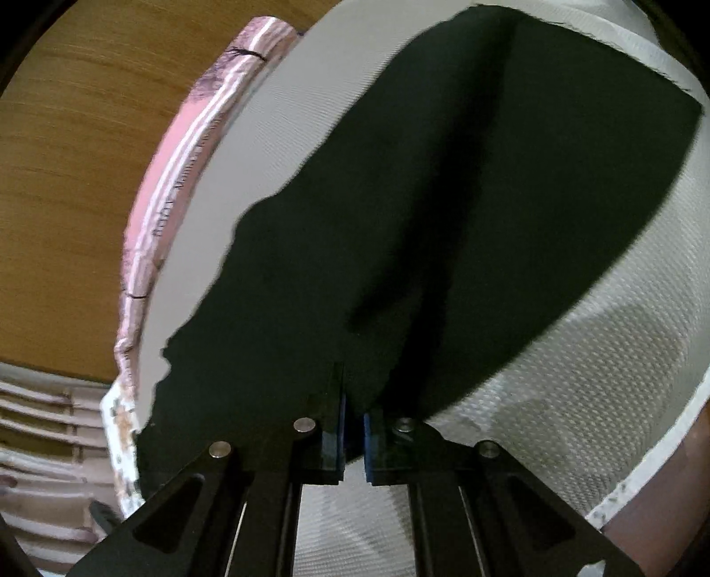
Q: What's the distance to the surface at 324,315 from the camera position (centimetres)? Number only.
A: 15.7
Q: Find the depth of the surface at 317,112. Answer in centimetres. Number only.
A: 21.2
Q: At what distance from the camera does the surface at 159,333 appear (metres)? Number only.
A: 0.441
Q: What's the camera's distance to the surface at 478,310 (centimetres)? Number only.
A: 11.0
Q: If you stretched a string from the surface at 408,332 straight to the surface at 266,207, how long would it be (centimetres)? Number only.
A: 14.2
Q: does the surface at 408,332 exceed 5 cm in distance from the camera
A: Yes.
